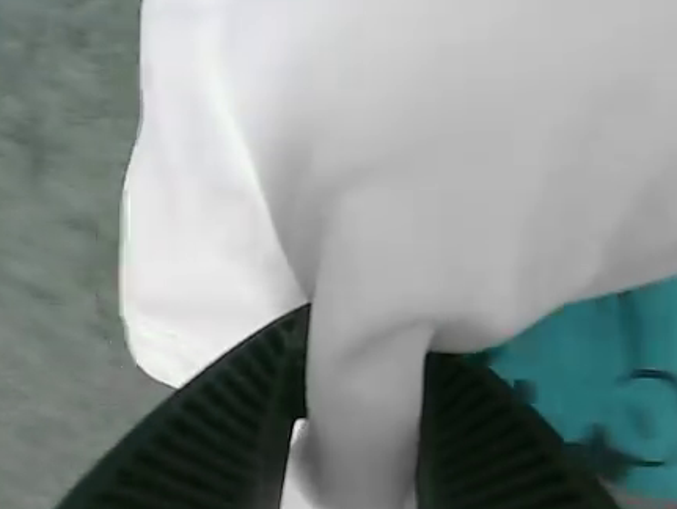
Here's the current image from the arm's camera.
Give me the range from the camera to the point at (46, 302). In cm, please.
23.9 cm

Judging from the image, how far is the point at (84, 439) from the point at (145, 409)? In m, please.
0.024 m

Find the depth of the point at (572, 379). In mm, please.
190 mm

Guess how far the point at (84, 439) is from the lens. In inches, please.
9.9 in

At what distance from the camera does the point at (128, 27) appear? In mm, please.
209 mm

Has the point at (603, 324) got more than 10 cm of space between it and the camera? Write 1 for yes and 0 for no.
1

